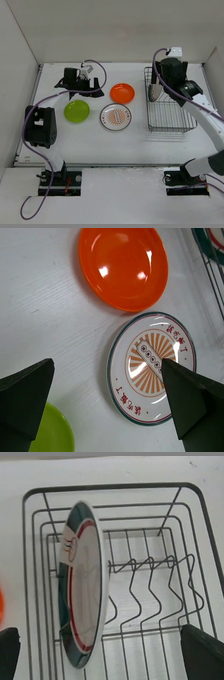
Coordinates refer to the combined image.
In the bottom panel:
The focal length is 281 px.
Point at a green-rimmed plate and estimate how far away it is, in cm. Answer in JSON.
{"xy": [83, 583], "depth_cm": 35.5}
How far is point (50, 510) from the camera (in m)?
0.406
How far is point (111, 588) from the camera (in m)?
0.456
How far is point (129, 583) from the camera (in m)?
0.462
